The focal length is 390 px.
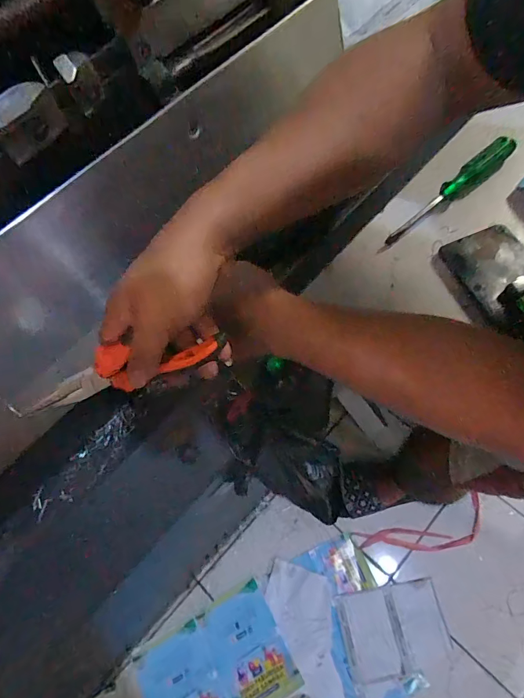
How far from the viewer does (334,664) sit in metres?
0.776

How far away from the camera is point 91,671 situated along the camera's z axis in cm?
79.7

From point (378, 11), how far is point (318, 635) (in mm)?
1038

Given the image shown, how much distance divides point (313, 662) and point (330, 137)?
3.100 ft

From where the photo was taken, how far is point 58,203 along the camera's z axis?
0.957 feet

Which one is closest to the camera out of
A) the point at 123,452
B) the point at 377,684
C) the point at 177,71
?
the point at 177,71

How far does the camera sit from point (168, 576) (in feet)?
2.850

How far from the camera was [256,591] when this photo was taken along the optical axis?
84.9cm

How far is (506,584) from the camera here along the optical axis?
80.8 centimetres

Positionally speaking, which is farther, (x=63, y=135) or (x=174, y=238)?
(x=63, y=135)

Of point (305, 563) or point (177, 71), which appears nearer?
point (177, 71)

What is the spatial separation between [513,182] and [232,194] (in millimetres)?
330

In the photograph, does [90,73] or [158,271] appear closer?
[158,271]

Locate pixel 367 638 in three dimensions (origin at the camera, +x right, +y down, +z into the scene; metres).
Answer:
(0.223, 0.609, 0.798)

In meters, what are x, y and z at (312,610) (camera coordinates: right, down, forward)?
(0.110, 0.566, 0.823)

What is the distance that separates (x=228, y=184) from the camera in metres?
0.260

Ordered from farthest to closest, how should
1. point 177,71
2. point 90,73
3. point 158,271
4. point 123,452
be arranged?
point 123,452
point 177,71
point 90,73
point 158,271

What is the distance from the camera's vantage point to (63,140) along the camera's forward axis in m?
0.294

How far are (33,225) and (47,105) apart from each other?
0.083 meters

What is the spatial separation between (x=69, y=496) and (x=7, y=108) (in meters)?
0.399

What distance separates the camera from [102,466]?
478 mm

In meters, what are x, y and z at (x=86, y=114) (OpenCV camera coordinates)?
(-0.132, -0.176, 0.296)

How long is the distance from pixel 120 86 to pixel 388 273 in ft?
0.925
